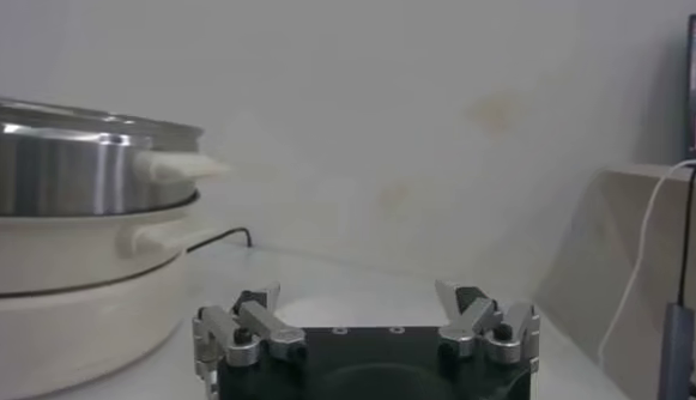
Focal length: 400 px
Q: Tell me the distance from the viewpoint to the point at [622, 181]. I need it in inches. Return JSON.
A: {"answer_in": 26.3}
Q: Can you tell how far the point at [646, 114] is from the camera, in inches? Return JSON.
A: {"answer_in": 27.0}
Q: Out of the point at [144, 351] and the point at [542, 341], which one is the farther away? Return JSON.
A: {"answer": "point at [542, 341]"}
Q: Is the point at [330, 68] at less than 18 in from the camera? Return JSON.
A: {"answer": false}
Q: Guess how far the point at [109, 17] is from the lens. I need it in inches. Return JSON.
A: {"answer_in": 27.1}
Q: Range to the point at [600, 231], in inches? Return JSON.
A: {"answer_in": 27.9}
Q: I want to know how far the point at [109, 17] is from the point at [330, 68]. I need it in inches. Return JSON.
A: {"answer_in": 15.8}
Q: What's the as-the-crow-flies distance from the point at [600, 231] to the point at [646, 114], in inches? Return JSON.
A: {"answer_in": 8.5}
